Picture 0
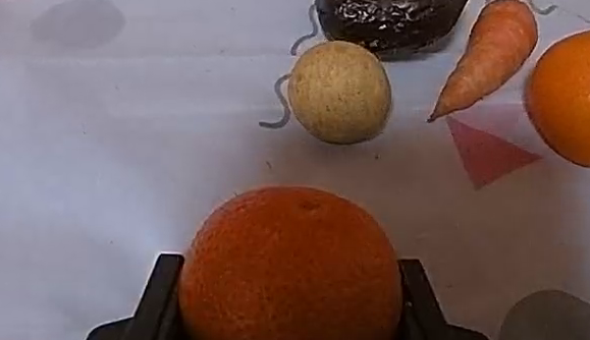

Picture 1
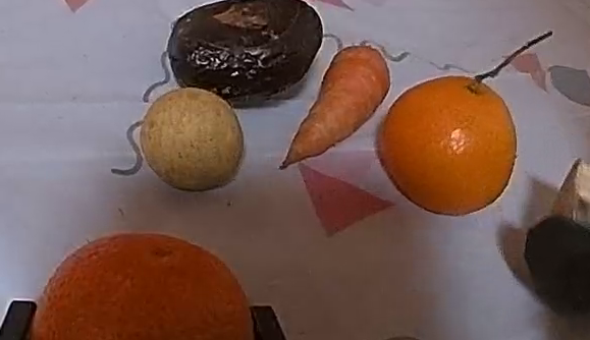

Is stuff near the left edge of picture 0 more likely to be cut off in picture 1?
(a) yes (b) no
a
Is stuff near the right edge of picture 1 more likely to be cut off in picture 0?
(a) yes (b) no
a
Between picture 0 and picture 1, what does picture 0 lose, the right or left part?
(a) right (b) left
a
